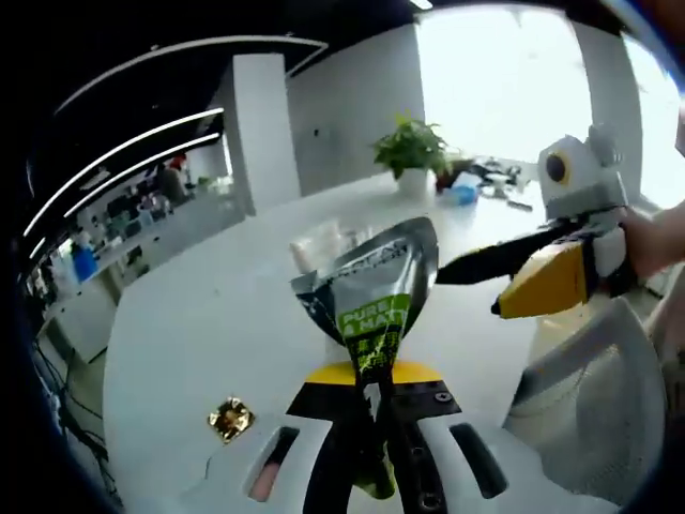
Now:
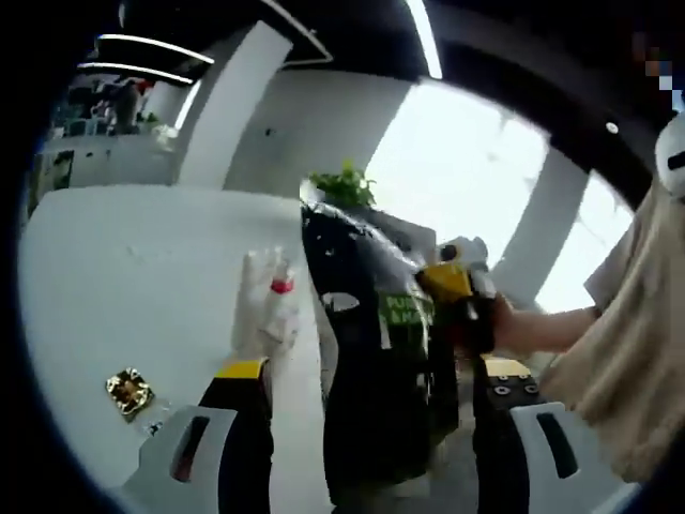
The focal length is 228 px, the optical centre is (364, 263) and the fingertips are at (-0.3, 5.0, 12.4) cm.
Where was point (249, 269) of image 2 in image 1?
[304, 261]
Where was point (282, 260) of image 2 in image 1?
[343, 236]
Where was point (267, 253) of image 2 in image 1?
[321, 236]
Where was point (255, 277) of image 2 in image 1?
[312, 267]
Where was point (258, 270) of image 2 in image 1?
[314, 258]
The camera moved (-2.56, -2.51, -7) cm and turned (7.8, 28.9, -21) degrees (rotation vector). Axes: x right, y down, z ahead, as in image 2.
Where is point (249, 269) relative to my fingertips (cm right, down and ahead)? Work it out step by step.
Match in image 1: (304, 261)
Lens distortion: too large to triangulate
Depth ≈ 22.4 cm
Right of the camera ≈ -12.5 cm
Down from the camera ≈ 0.6 cm
From the fingertips = (right, down, depth) − fingertips = (-12.5, 0.6, 22.4) − (-0.3, 5.0, 12.4) = (-12.2, -4.4, 10.0) cm
Is that point where the fingertips would close? no
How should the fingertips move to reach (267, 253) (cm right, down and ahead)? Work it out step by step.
Match in image 1: (321, 236)
Lens distortion: too large to triangulate
Depth ≈ 24.0 cm
Right of the camera ≈ -11.0 cm
Down from the camera ≈ -1.2 cm
From the fingertips = (right, down, depth) − fingertips = (-11.0, -1.2, 24.0) − (-0.3, 5.0, 12.4) = (-10.7, -6.2, 11.6) cm
Is that point where the fingertips would close? no
